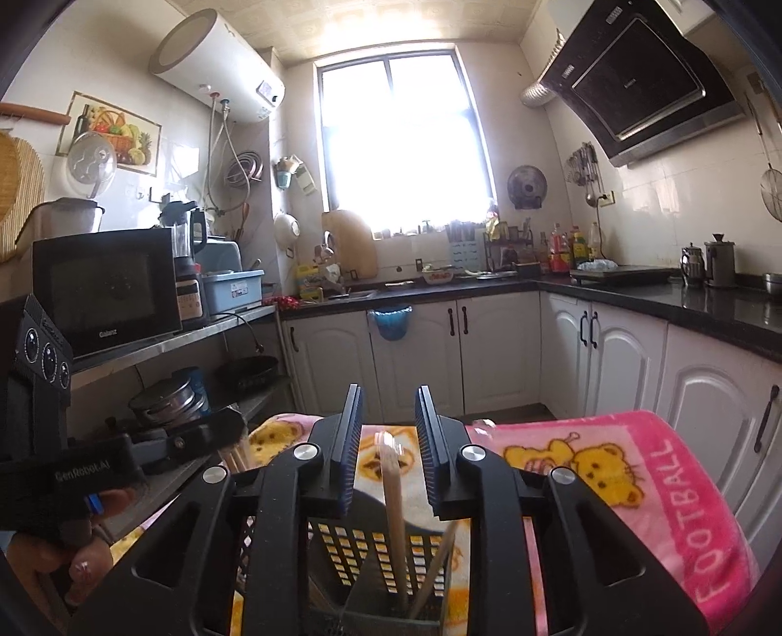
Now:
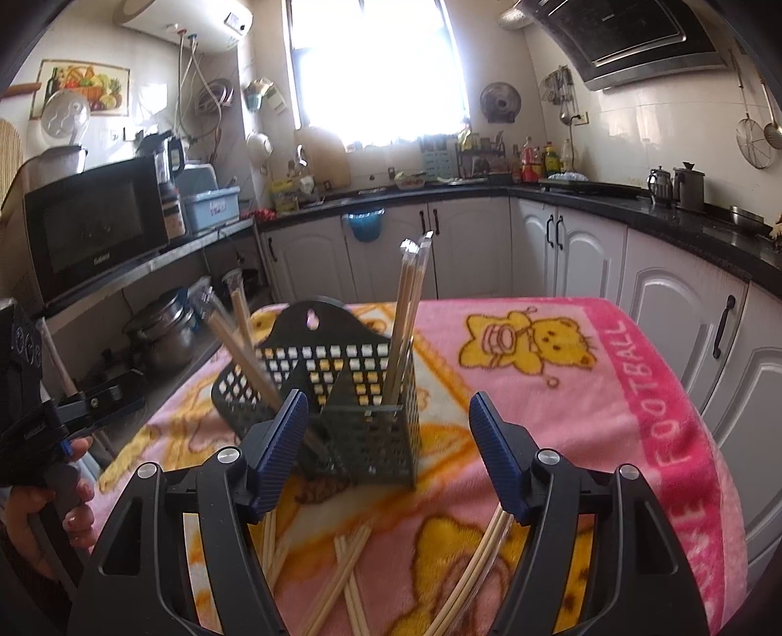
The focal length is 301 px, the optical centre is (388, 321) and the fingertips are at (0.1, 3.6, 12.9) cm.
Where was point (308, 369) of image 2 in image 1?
[324, 544]
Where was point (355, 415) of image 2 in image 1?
[386, 624]
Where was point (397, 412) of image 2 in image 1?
[433, 625]
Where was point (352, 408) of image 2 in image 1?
[383, 618]
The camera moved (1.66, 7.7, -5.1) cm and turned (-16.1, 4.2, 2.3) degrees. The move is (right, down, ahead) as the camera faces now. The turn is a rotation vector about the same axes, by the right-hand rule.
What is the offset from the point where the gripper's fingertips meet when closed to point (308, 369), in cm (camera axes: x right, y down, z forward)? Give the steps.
Same point in image 1: (324, 544)
Lens distortion: too large to triangulate
Depth ≈ 28.5 cm
Right of the camera ≈ -7.8 cm
Down from the camera ≈ 4.7 cm
From the fingertips = (right, down, depth) - fingertips = (-7.8, 4.7, 28.5) - (0.1, 3.6, 12.9) = (-7.9, 1.1, 15.6) cm
If I closed now, would that point be between the fingertips? no
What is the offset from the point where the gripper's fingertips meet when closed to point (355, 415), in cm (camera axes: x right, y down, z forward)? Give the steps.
Same point in image 1: (386, 624)
Lens distortion: too large to triangulate
Depth ≈ 20.7 cm
Right of the camera ≈ -2.3 cm
Down from the camera ≈ 6.7 cm
From the fingertips = (right, down, depth) - fingertips = (-2.3, 6.7, 20.7) - (0.1, 3.6, 12.9) = (-2.4, 3.1, 7.8) cm
If I closed now, would that point be between the fingertips? no
